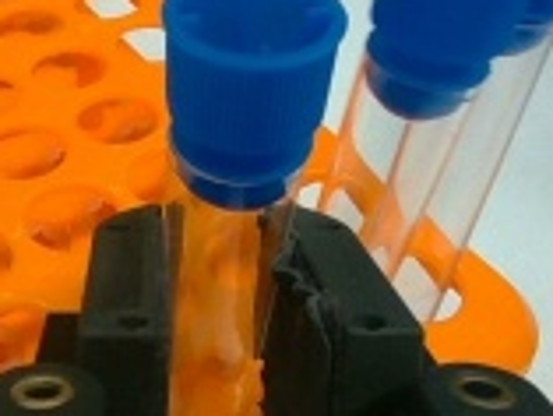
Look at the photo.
I'd like the distance from the camera to the point at (459,280). I need it in cm.
Answer:
about 14.5 centimeters
Between the capped tube near (237,178) and the point at (5,227), how far is it (cm)?
Answer:
about 8.6 centimeters
For this image, determine the depth of the capped tube near (237,178). I need it in cm.
Answer:
about 6.6 centimeters
